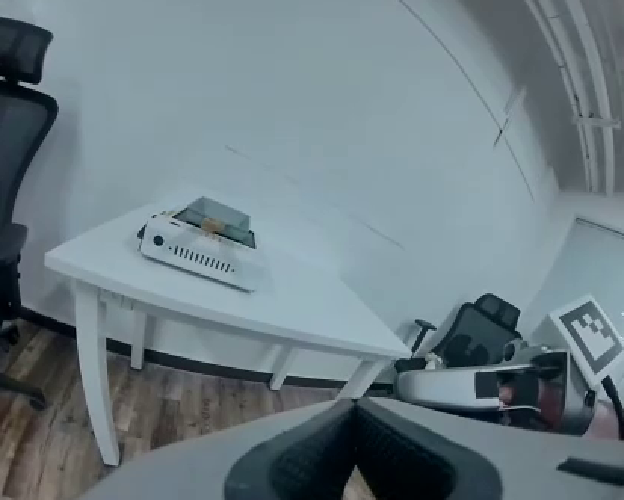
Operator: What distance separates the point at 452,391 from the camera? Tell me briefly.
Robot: 11 cm, roughly.
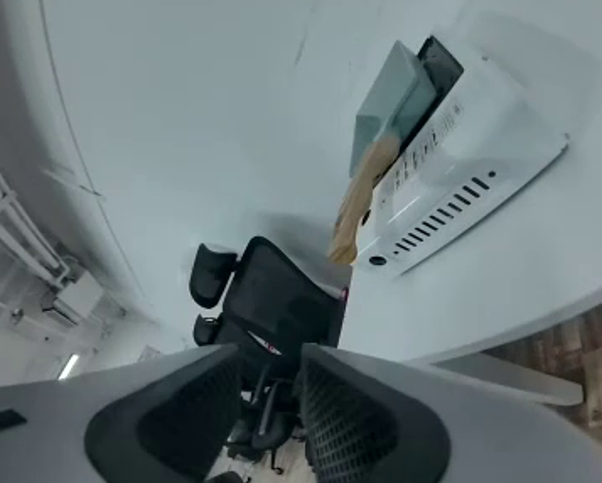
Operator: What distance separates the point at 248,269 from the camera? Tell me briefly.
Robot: 115 cm, roughly.
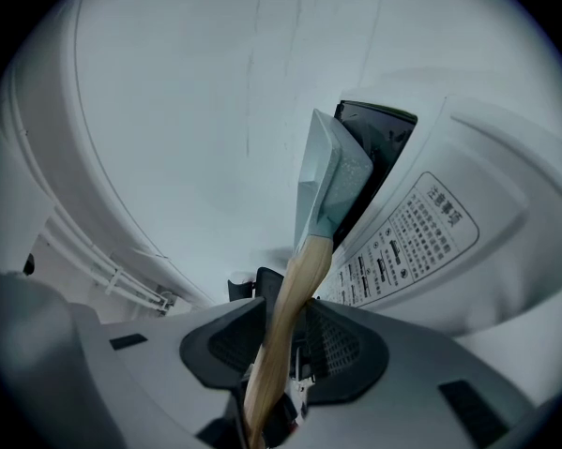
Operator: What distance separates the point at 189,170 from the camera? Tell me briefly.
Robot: 58 cm, roughly.
